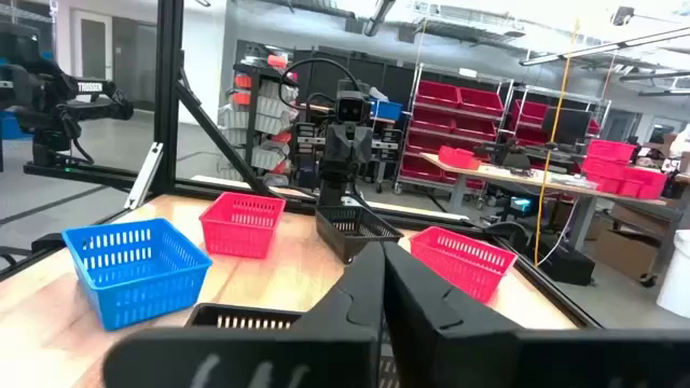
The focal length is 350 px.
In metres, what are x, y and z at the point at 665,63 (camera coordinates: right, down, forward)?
(3.798, -1.595, 4.138)

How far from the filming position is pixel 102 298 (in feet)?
1.005

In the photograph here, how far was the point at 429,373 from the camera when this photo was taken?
0.205 ft

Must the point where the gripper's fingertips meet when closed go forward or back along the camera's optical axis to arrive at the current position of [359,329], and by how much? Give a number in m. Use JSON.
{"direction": "back", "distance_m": 0.053}

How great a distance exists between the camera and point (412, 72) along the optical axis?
4.387 m

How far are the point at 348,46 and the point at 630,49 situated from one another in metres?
3.426

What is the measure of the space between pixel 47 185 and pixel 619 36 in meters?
5.872

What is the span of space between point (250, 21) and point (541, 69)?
388.2cm

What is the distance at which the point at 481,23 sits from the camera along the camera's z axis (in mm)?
4376

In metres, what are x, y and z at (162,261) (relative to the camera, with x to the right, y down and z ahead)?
(-0.243, 0.085, 0.456)

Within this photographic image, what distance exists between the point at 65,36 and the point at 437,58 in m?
4.475

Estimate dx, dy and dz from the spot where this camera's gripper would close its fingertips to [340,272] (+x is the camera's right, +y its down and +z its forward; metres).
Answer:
(-0.021, 0.096, 0.421)

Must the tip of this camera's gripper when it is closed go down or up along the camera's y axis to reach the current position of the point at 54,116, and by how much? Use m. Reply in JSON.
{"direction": "up", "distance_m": 0.175}

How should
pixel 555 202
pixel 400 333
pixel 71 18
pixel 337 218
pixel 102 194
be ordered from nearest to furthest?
pixel 400 333 → pixel 337 218 → pixel 102 194 → pixel 555 202 → pixel 71 18

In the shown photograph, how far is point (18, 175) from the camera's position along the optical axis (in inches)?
105.86

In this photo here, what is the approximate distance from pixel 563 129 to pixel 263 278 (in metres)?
4.002

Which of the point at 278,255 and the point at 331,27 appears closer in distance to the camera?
the point at 278,255

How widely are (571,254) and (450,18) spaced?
3215mm

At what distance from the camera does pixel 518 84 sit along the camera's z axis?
14.767ft

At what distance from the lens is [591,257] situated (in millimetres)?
3331

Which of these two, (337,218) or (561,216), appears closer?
(337,218)

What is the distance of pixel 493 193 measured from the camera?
14.499 ft

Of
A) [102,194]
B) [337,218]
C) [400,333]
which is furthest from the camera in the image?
[102,194]

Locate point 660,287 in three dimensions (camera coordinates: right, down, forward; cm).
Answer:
(245.7, 71.0, 271.9)

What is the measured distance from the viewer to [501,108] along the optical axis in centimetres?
433.4

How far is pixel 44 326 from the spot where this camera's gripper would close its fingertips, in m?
0.380

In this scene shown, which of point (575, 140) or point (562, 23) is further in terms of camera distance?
point (562, 23)
